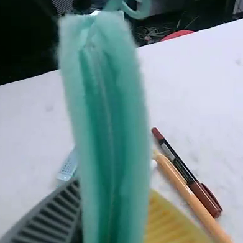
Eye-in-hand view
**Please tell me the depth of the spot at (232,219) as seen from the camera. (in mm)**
285 millimeters

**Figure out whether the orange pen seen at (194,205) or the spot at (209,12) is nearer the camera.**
the orange pen seen at (194,205)

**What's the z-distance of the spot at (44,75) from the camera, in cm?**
48.3 centimeters

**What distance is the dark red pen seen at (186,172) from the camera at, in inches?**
12.6 inches

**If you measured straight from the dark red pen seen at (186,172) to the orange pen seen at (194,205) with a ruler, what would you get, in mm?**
40 millimeters

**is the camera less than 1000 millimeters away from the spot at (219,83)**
yes

